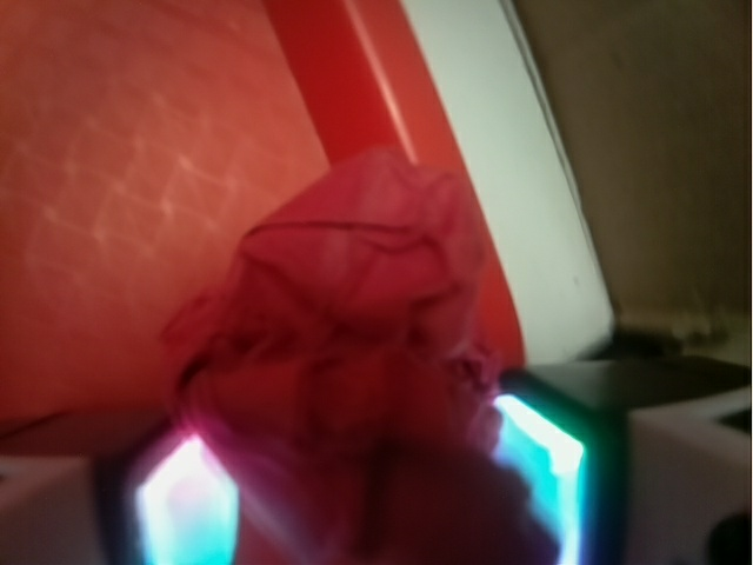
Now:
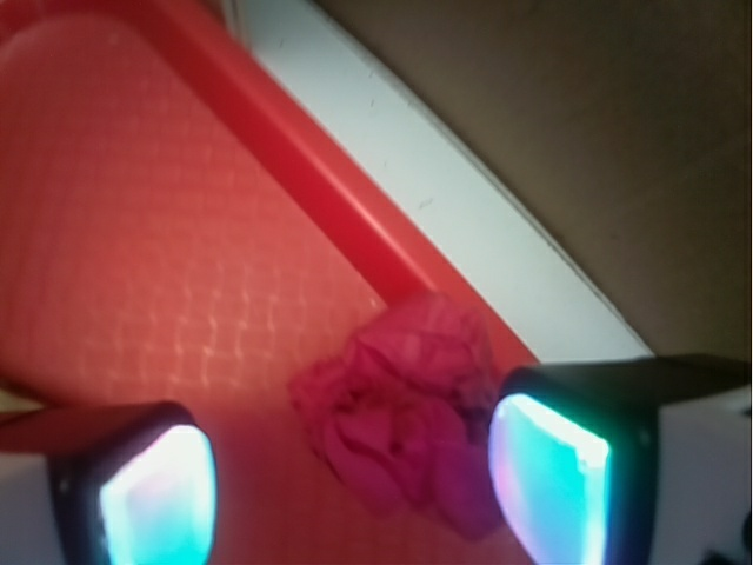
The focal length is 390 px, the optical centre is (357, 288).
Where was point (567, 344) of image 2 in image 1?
[504, 201]
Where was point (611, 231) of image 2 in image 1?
[614, 56]
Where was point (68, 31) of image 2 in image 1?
out of view
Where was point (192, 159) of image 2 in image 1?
out of view
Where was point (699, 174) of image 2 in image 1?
out of view
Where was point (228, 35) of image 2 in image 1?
out of view
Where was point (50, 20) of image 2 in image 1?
out of view
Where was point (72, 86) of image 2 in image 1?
out of view
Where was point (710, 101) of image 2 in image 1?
out of view
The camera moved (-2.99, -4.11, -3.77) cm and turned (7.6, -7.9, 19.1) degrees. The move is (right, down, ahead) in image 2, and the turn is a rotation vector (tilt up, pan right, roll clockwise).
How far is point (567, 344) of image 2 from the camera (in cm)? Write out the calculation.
Match in image 1: (504, 201)
Lens distortion: small
Without the rotation = (504, 201) rotated by (-7.6, 7.9, -19.1) degrees = (533, 197)
Parallax in y = 197 - 344 = -147 px
Pixels from centre = 197 - 288 = -91 px
Depth = (focal length * move down - pixels from centre * move ahead) / parallax = (390 * (-4.11) - (-91) * (-3.77)) / (-147) = (-1602.9 - 343.07) / (-147) = -1945.97 / (-147) = 13.2 cm
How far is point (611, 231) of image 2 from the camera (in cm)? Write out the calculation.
Match in image 1: (614, 56)
Lens distortion: too large to triangulate
Estimated depth ~ 11.8 cm
